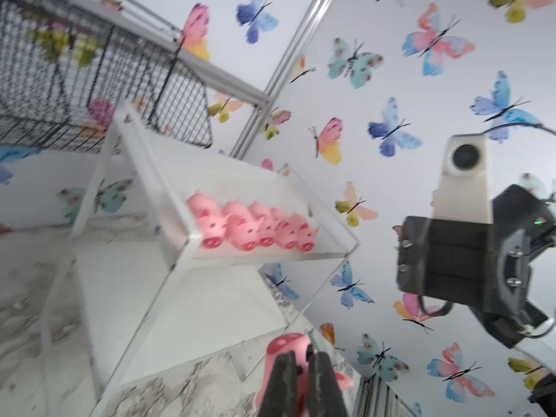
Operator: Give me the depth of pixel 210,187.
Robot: About 321mm.
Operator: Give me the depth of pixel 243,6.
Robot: About 556mm.
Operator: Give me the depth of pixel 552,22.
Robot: About 519mm.
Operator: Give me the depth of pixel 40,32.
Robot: About 360mm.
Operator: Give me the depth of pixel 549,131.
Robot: About 537mm.
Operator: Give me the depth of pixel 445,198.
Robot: About 242mm.
